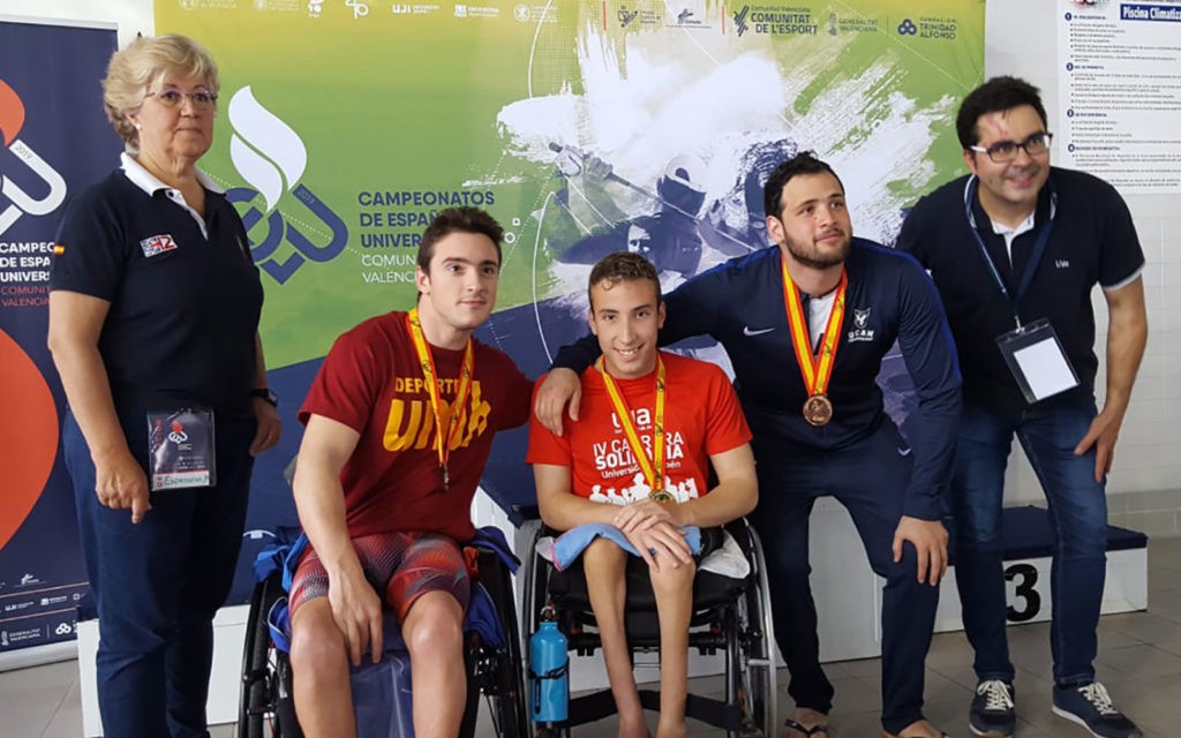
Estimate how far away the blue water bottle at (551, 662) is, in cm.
216.6
